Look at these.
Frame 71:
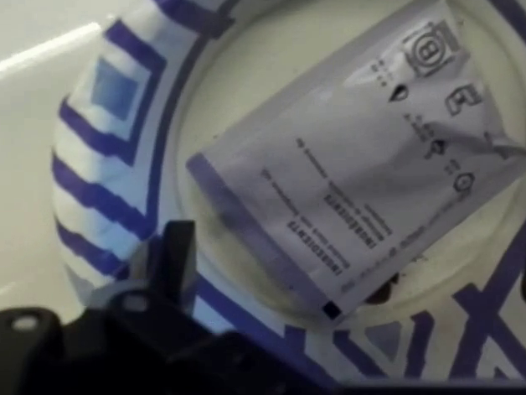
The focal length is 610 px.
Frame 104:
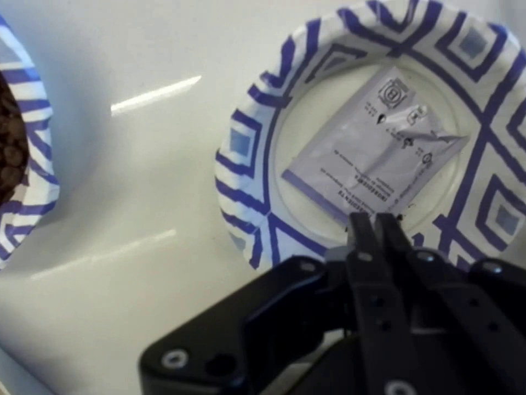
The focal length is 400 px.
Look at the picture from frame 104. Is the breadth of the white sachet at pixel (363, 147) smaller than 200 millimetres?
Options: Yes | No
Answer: Yes
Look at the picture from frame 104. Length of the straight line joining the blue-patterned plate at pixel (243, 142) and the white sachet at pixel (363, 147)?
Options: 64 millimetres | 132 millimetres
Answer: 64 millimetres
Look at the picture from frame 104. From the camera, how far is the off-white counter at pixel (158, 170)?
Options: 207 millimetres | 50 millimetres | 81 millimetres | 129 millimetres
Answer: 207 millimetres
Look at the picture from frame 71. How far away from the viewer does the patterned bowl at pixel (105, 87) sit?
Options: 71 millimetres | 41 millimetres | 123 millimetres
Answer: 123 millimetres
